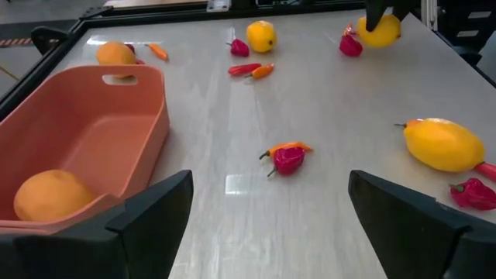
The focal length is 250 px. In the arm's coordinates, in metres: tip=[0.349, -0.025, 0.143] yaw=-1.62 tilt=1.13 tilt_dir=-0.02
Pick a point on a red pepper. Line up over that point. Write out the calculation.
Red pepper: at (473, 194)
Spot straight below the gripper: below the picture
Gap right in the picture ~ 0.188 m
Gap up in the picture ~ 0.063 m
Picture right, in the arm's axes = (cos(yaw), sin(yaw)) = (cos(-1.62), sin(-1.62)) = (-0.049, -0.999)
Picture up, in the arm's axes = (-sin(yaw), cos(yaw)) = (0.999, -0.049)
Move = gap right * picture right + gap up * picture up = 0.188 * (-0.049, -0.999) + 0.063 * (0.999, -0.049) = (0.054, -0.191) m
Target = tip + move = (0.349, -0.025) + (0.054, -0.191) = (0.403, -0.216) m
Length of the move = sqrt(0.054**2 + (-0.191)**2) = 0.198 m
Lined up before moving (within 0.02 m)? 0.198 >= 0.02, so no
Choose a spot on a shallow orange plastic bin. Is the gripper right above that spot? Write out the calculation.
Shallow orange plastic bin: at (87, 128)
Spot straight below the gripper: below the picture
Gap right in the picture ~ -0.242 m
Gap up in the picture ~ 0.190 m
Picture right, in the arm's axes = (cos(yaw), sin(yaw)) = (cos(-1.62), sin(-1.62)) = (-0.049, -0.999)
Picture up, in the arm's axes = (-sin(yaw), cos(yaw)) = (0.999, -0.049)
Move = gap right * picture right + gap up * picture up = -0.242 * (-0.049, -0.999) + 0.190 * (0.999, -0.049) = (0.202, 0.232) m
Target = tip + move = (0.349, -0.025) + (0.202, 0.232) = (0.551, 0.207) m
Length of the move = sqrt(0.202**2 + 0.232**2) = 0.308 m
Lined up (within 0.02 m)? 0.308 >= 0.02, so no
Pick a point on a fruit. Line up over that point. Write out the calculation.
Fruit: at (52, 194)
Spot straight below the gripper: below the picture
Gap right in the picture ~ -0.189 m
Gap up in the picture ~ 0.057 m
Picture right, in the arm's axes = (cos(yaw), sin(yaw)) = (cos(-1.62), sin(-1.62)) = (-0.049, -0.999)
Picture up, in the arm's axes = (-sin(yaw), cos(yaw)) = (0.999, -0.049)
Move = gap right * picture right + gap up * picture up = -0.189 * (-0.049, -0.999) + 0.057 * (0.999, -0.049) = (0.066, 0.186) m
Target = tip + move = (0.349, -0.025) + (0.066, 0.186) = (0.415, 0.161) m
Length of the move = sqrt(0.066**2 + 0.186**2) = 0.197 m
Lined up before moving (within 0.02 m)? 0.197 >= 0.02, so no
